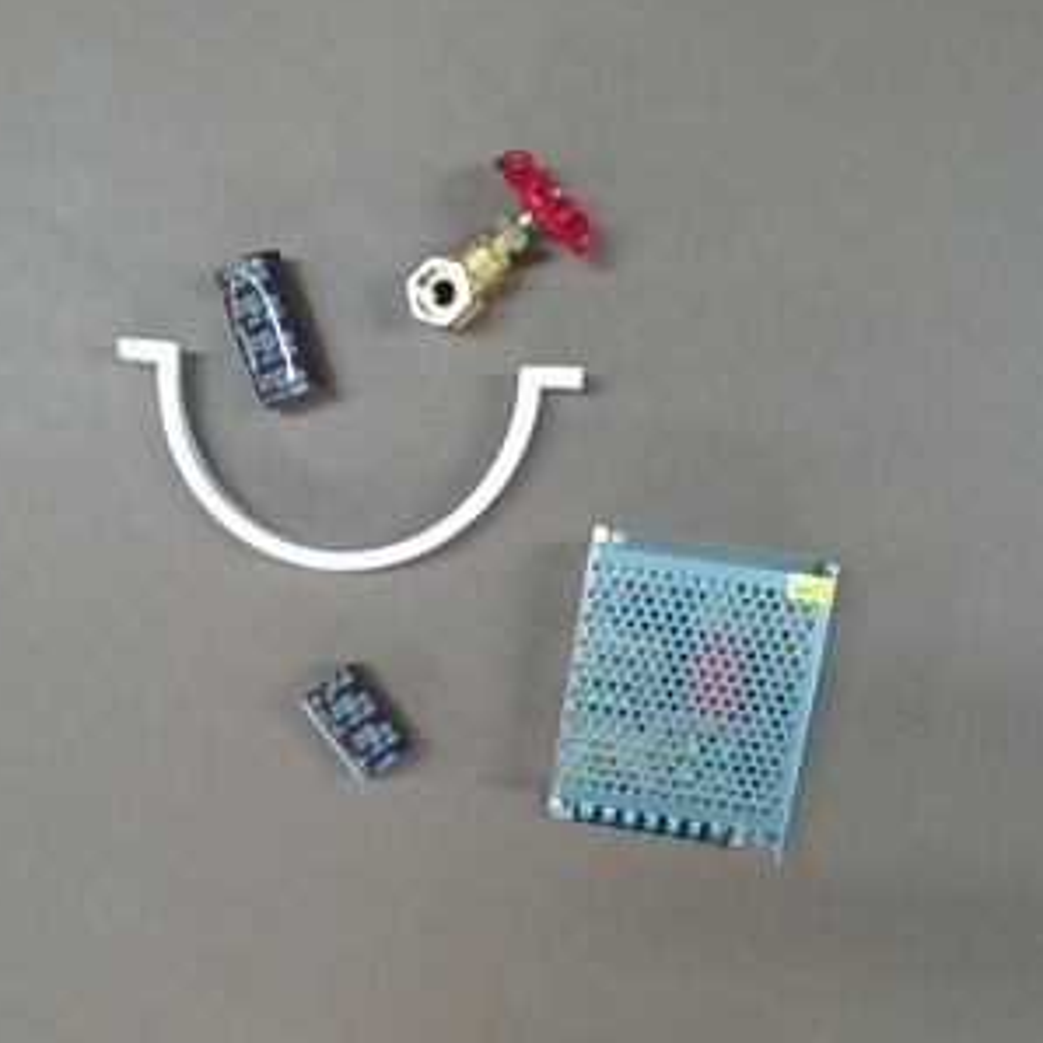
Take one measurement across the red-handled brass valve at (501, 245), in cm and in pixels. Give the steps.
Real span ≈ 7.2 cm
Edge pixels: (426, 320), (558, 189)
Span in pixels = √((558 - 426)² + (320 - 189)²) = 186 px
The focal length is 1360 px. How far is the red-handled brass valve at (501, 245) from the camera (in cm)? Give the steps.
Distance from the camera = focal length · real span / span in pixels = 1360 · 7.2 / 186 = 52.6 cm
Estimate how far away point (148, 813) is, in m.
0.64
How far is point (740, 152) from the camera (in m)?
0.56
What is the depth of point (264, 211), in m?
0.58
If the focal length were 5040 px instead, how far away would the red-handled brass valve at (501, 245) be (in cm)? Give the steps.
Distance from the camera = focal length · real span / span in pixels = 5040 · 7.2 / 186 = 195.1 cm
